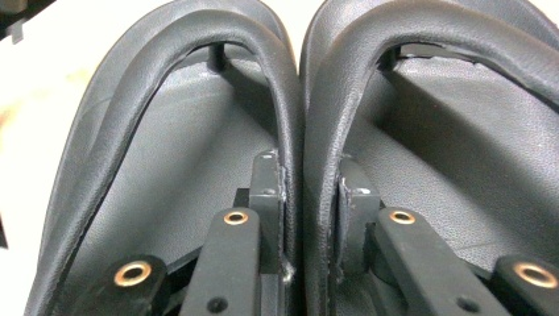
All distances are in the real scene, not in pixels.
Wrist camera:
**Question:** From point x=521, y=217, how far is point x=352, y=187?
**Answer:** About 9.8 cm apart.

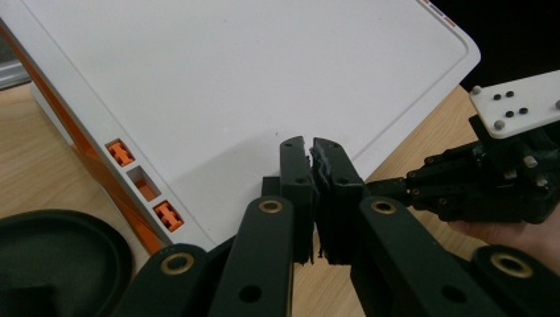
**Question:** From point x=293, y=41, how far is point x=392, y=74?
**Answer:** About 6.0 cm apart.

